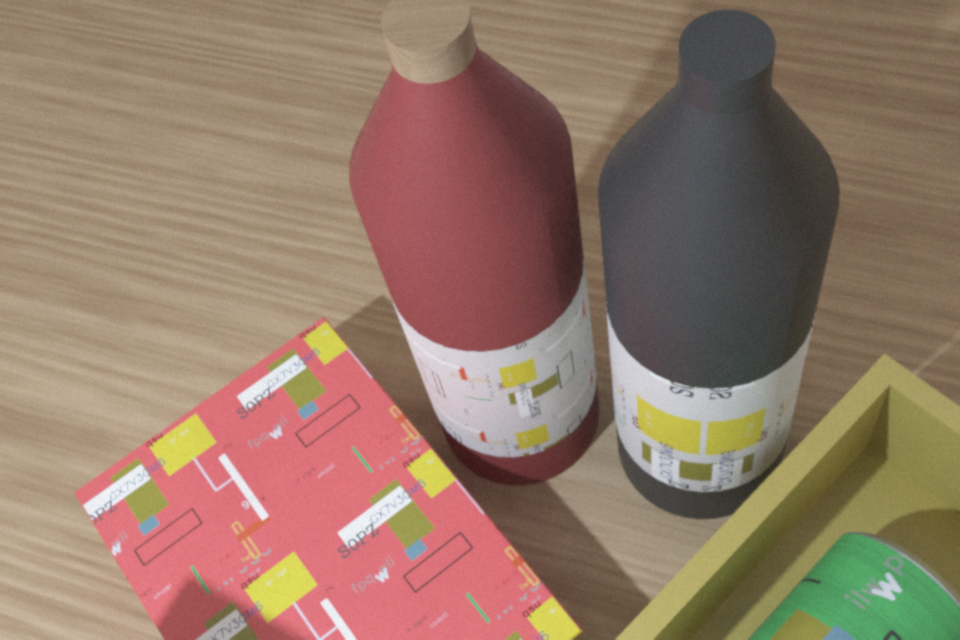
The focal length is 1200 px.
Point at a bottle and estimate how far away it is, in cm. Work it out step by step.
Pixel: (480, 246)
Opposite edges: (374, 251), (580, 229)
Size in the image = √((580 − 374)² + (251 − 229)²) = 207 px
Actual size ≈ 8.4 cm
Distance = focal length × actual size / size in the image = 1200 × 8.4 / 207 = 48.7 cm
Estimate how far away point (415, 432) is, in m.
0.605
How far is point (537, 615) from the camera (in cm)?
55.2
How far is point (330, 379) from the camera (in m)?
0.626
